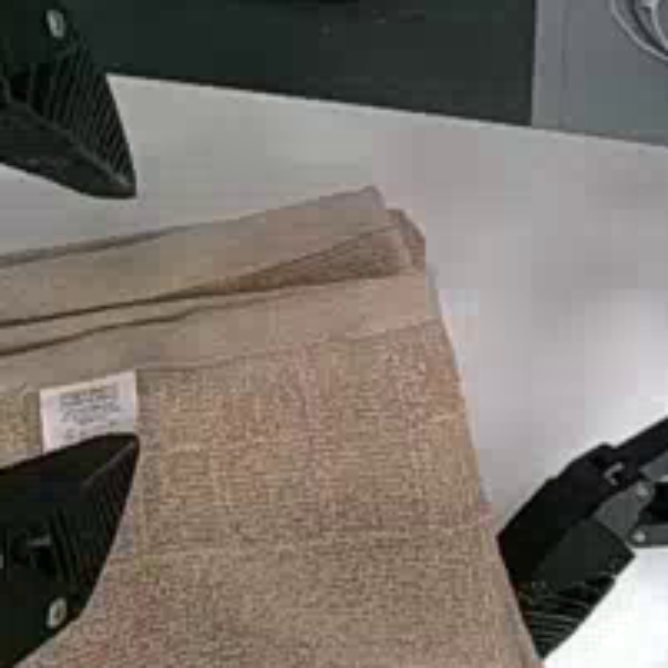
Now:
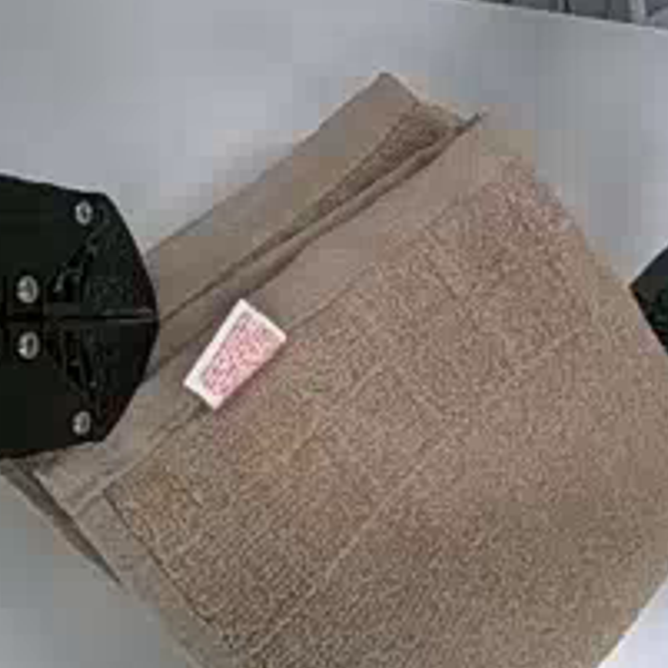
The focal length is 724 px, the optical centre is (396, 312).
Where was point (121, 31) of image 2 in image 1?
[201, 162]
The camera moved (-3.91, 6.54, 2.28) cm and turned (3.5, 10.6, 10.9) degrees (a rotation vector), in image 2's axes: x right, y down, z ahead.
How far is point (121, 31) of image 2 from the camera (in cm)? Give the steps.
Match in image 1: (201, 162)
Lens distortion: small
With the camera's turn undone = (201, 162) rotated by (-3.5, -10.6, -10.9) degrees = (28, 253)
Disparity in y = 253 − 31 = 222 px
Pixels from centre = 253 − 312 = -59 px
Depth = (focal length × move down − pixels from centre × move ahead) / disparity = (724 × 6.54 − (-59) × 2.28) / 222 = (4734.96 − (-134.52)) / 222 = 4869.48 / 222 = 21.9 cm
